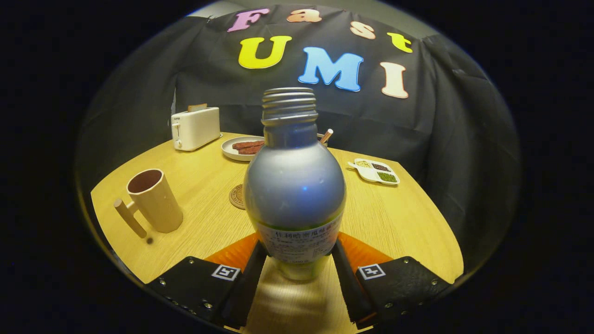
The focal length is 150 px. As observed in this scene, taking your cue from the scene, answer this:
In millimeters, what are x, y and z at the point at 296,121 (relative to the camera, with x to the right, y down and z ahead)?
(-2, -29, 70)

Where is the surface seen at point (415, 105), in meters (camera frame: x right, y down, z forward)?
(0.613, -0.419, 0.561)

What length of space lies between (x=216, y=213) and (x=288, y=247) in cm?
21.5

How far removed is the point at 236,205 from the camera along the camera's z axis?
0.876 feet

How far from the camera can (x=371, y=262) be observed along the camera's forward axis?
0.260ft

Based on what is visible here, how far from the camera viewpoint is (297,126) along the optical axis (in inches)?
2.83

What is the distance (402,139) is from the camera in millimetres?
661

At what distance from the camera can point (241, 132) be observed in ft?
2.67

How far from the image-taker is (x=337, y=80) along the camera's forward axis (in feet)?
1.99

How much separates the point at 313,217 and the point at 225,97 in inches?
37.44

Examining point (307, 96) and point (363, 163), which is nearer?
point (307, 96)

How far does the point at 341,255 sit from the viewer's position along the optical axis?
0.10 metres

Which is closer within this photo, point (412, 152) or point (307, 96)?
point (307, 96)

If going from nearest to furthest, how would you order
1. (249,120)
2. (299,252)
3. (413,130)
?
(299,252) < (413,130) < (249,120)

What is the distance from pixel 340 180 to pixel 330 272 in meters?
0.17

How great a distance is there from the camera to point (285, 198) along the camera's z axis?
71 millimetres
